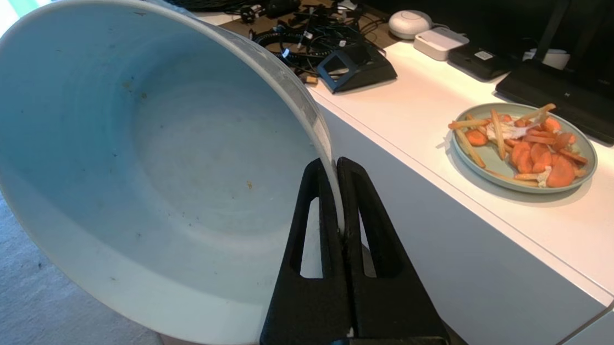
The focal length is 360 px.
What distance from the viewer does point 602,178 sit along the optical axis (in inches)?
20.24

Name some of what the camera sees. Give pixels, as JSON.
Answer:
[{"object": "dish", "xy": [146, 162]}]

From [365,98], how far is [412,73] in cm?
13.3

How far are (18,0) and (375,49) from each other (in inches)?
72.63

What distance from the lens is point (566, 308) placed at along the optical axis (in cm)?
42.4

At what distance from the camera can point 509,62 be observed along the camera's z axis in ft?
2.34

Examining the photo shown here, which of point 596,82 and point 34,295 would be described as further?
point 34,295

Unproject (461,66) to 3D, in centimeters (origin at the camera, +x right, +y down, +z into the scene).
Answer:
(31.4, -21.7, 72.6)

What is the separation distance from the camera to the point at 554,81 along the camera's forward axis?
0.65 meters

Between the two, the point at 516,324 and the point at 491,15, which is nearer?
the point at 516,324

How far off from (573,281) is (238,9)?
970mm

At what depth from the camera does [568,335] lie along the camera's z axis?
1.449ft

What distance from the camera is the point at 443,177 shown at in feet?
1.73

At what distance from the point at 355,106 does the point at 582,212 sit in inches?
14.89

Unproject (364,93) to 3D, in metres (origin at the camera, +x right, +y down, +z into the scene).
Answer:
(0.108, -0.151, 0.680)

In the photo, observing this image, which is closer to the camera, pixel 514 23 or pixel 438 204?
pixel 438 204

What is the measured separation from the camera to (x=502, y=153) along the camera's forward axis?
536mm

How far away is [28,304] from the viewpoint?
32.99 inches
